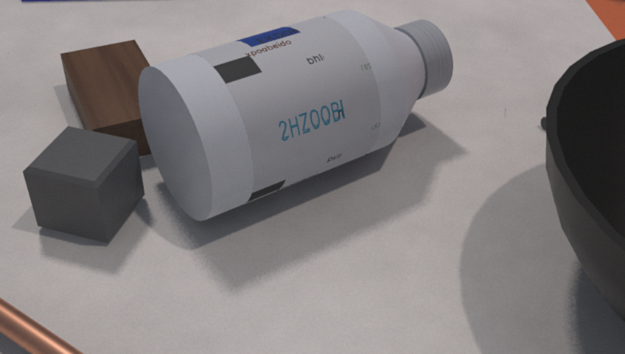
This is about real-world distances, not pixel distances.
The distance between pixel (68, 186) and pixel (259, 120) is 6.4 centimetres.
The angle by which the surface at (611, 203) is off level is 40 deg.
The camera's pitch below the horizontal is 39 deg.
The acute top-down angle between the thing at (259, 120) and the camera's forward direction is 54 deg.
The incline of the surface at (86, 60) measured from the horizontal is 0 deg.
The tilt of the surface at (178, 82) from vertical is 80 deg.
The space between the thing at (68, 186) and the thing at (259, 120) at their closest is 0.8 centimetres.
